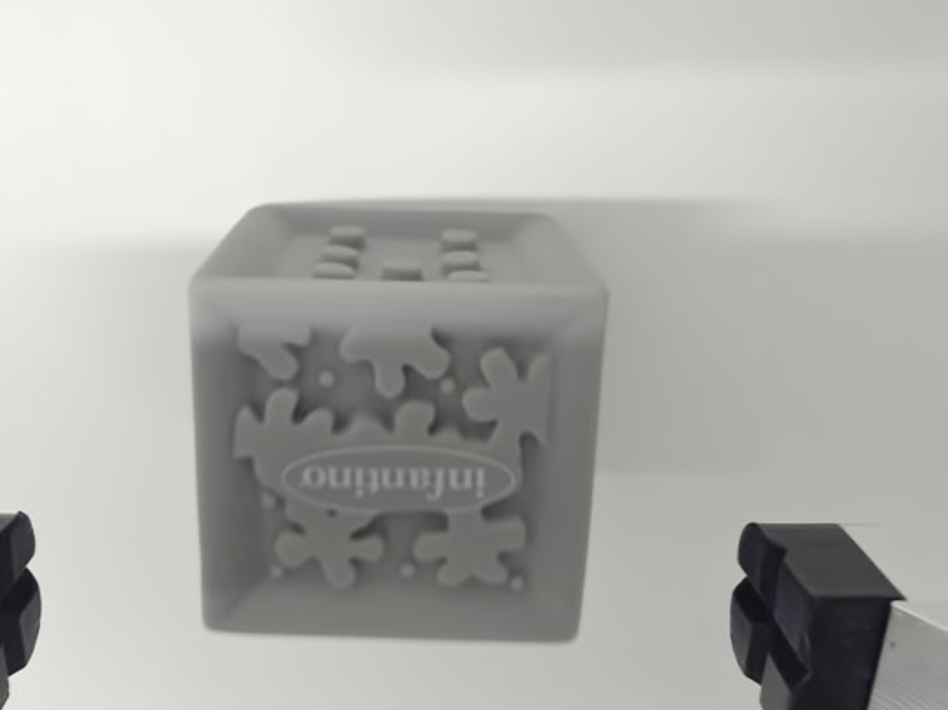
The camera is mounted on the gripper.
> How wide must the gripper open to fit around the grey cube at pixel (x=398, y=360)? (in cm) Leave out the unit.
5.4
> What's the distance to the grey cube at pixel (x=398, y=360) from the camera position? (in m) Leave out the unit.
0.118
